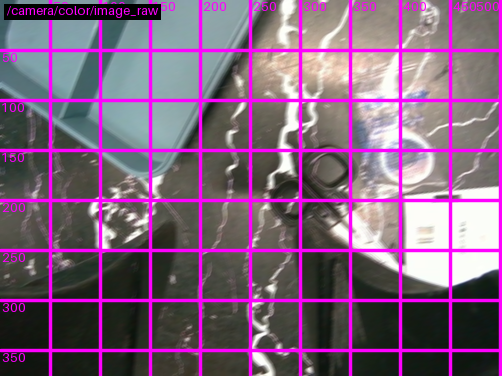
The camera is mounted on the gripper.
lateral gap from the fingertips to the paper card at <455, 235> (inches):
right: 5.6
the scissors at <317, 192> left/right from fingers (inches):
right: 2.1
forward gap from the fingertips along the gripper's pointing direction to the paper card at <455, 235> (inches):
0.8
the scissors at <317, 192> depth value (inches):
8.1
